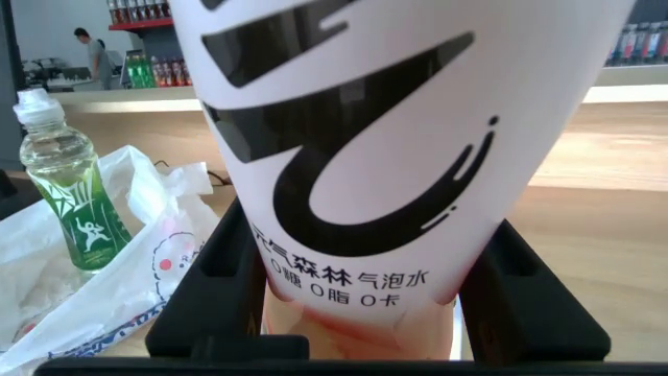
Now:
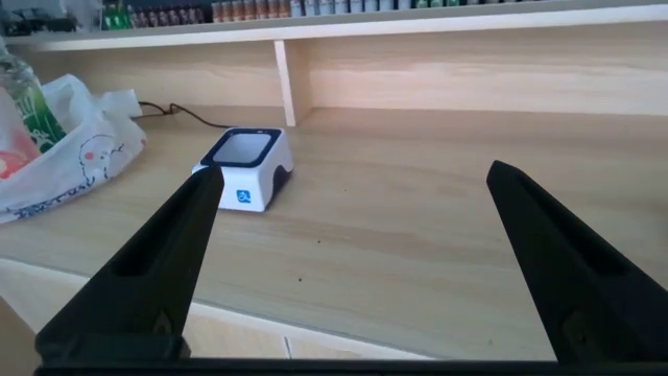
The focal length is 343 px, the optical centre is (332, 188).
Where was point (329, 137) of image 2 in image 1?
hidden
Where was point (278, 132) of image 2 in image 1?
hidden
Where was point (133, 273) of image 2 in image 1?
on the gripper
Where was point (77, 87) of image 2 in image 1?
[140, 161]
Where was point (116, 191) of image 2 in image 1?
hidden
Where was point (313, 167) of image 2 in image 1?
hidden
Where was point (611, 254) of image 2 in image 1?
on the gripper
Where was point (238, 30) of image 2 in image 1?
hidden
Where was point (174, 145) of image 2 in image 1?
hidden
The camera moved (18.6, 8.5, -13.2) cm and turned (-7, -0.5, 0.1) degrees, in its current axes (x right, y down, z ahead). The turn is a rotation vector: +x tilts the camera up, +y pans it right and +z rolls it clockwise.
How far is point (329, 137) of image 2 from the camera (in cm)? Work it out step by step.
In image 1: hidden, so can't triangulate
Depth by eye ≈ 59.7 cm
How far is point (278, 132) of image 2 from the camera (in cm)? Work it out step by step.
In image 1: hidden, so can't triangulate
Depth by eye ≈ 47.3 cm
